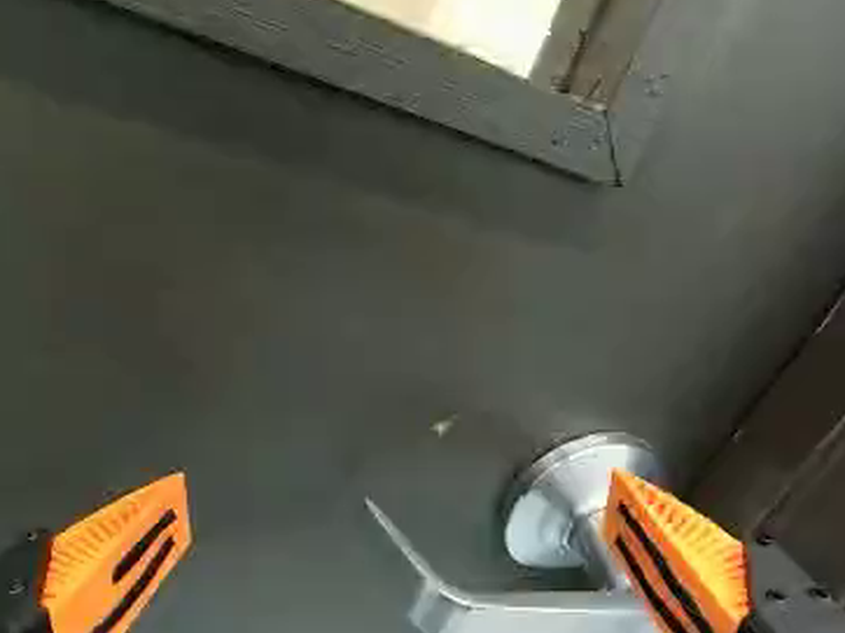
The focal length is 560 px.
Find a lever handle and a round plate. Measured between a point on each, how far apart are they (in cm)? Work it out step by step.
Lever handle: at (512, 622), depth: about 20.0 cm
Round plate: at (559, 489), depth: about 25.8 cm
Offset in the image plane: about 4.9 cm
Depth offset = 25.8 - 20.0 = 5.8 cm
Straight-line distance = sqrt(offset in the image plane^2 + depth offset^2) = sqrt(4.9^2 + 5.8^2) = 7.6 cm
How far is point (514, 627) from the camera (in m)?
0.20
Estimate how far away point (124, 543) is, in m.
0.15
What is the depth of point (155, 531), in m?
0.17
